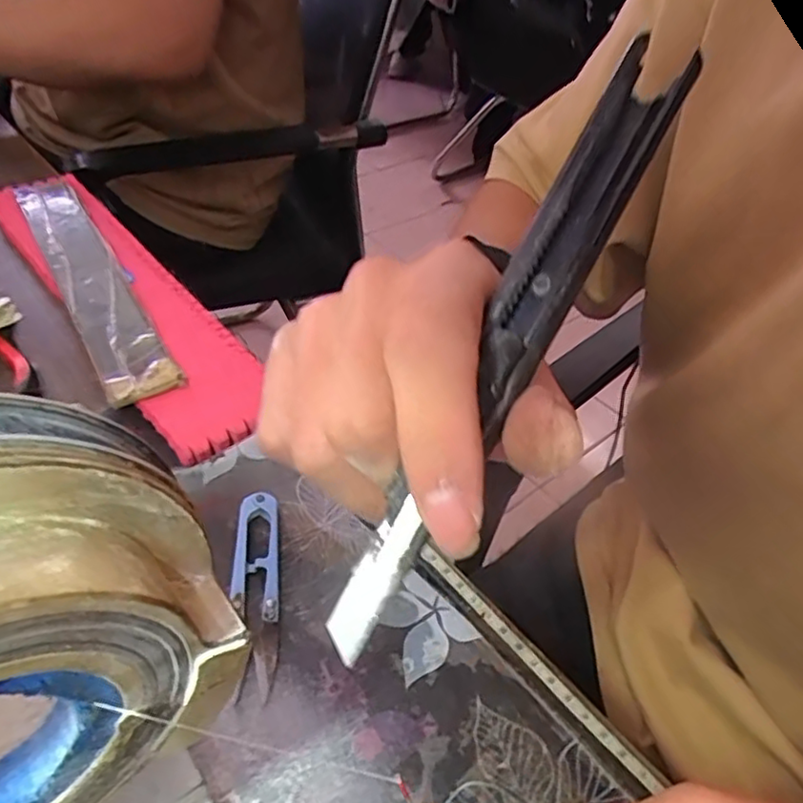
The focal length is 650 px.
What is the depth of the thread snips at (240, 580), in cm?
30.9
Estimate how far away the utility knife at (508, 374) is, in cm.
15.1
